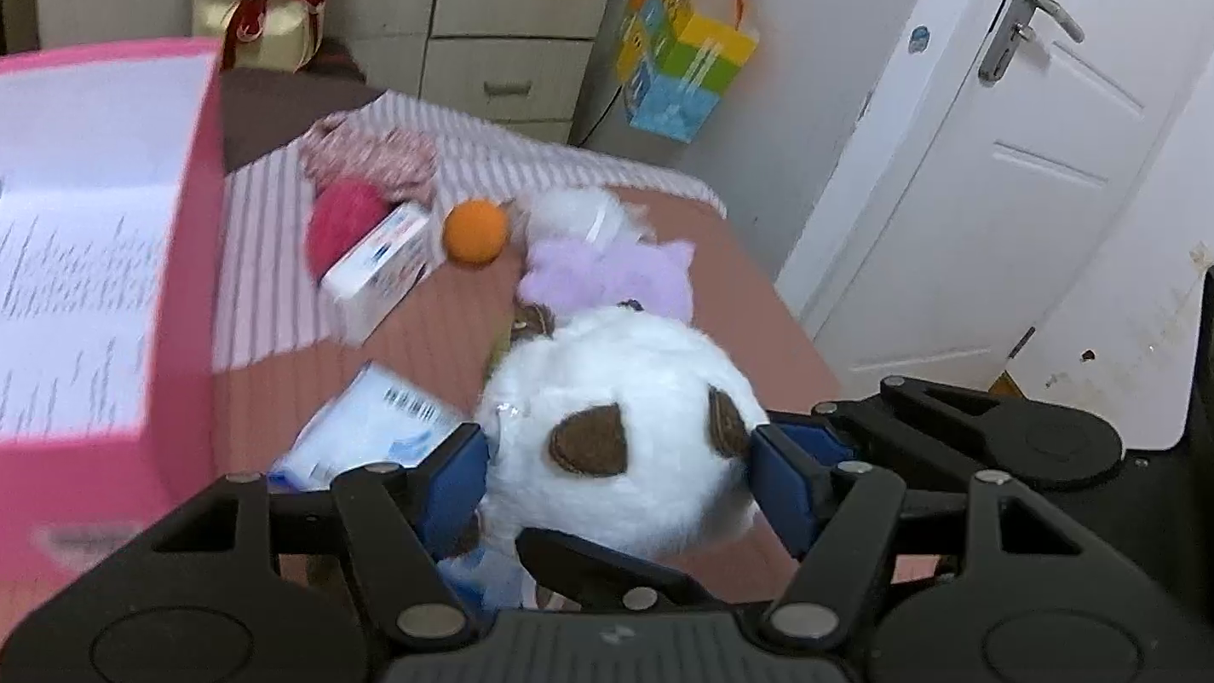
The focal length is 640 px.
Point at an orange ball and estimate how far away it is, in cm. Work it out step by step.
Location: (476, 225)
Endpoints: (476, 199), (476, 265)
Size in the image = 265 - 199 = 66 px
Actual size ≈ 4.1 cm
Distance = focal length * actual size / size in the image = 640 * 4.1 / 66 = 39.8 cm
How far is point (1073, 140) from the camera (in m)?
0.864
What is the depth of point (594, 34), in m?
1.202
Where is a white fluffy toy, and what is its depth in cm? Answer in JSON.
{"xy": [618, 422], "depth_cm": 13.7}
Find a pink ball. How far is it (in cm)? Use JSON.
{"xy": [348, 206], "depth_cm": 33.4}
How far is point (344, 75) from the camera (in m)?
0.835
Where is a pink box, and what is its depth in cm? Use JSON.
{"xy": [74, 171], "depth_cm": 31.0}
